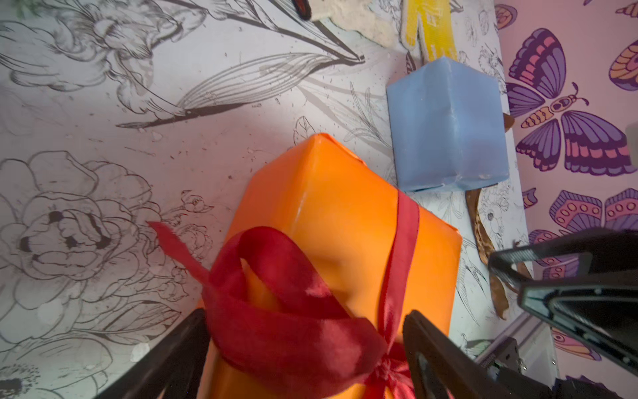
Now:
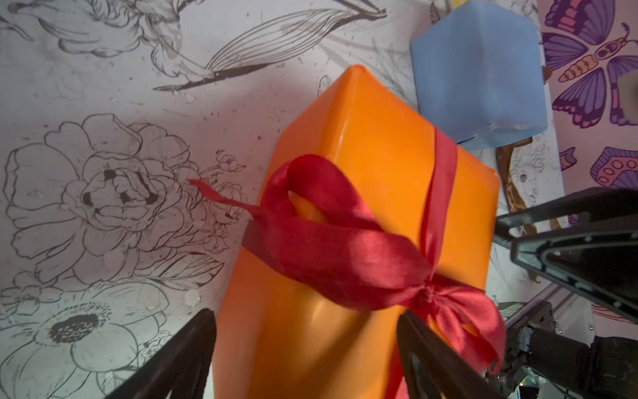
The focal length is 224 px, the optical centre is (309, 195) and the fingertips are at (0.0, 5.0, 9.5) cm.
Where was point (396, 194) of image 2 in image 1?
[355, 264]
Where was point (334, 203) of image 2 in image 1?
[286, 284]
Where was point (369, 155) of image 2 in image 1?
[327, 226]
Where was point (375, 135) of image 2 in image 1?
[335, 204]
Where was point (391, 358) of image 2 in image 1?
out of view
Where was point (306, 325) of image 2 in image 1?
out of view
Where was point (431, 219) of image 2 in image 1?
[391, 287]
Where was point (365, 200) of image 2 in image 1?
[321, 276]
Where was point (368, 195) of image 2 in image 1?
[324, 270]
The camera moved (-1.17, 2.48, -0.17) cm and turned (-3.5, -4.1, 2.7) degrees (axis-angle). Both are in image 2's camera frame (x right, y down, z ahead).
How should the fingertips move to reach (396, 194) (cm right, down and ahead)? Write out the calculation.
Same point in image 1: (355, 264)
Lens distortion: small
Without the rotation = (355, 264) rotated by (3.5, 4.1, -2.7) degrees = (374, 248)
Disparity in y = 248 - 194 = 54 px
Pixels from centre = 248 - 195 = 53 px
Depth = (focal length * move down - pixels from centre * move ahead) / disparity = (224 * 2.48 - 53 * (-0.17)) / 54 = (555.52 - (-9.01)) / 54 = 564.53 / 54 = 10.5 cm
Right of the camera = (x - centre x) * depth / focal length = (396 - 309) * 10.5 / 224 = 4.1 cm
Down from the camera = (y - centre y) * depth / focal length = (194 - 195) * 10.5 / 224 = 0.0 cm
Offset = (right, down, depth) - fingertips = (4.1, 0.0, 10.5) - (0.0, 5.0, 9.5) = (4.1, -5.0, 1.0) cm
Between the fingers? no
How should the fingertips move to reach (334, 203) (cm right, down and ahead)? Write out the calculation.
Same point in image 1: (286, 284)
Lens distortion: small
Without the rotation = (286, 284) rotated by (3.5, 4.1, -2.7) degrees = (306, 269)
Disparity in y = 269 - 203 = 66 px
Pixels from centre = 269 - 195 = 74 px
Depth = (focal length * move down - pixels from centre * move ahead) / disparity = (224 * 2.48 - 74 * (-0.17)) / 66 = (555.52 - (-12.58)) / 66 = 568.1 / 66 = 8.6 cm
Right of the camera = (x - centre x) * depth / focal length = (334 - 309) * 8.6 / 224 = 1.0 cm
Down from the camera = (y - centre y) * depth / focal length = (203 - 195) * 8.6 / 224 = 0.3 cm
Offset = (right, down, depth) - fingertips = (1.0, 0.3, 8.6) - (0.0, 5.0, 9.5) = (1.0, -4.7, -0.9) cm
Between the fingers? no
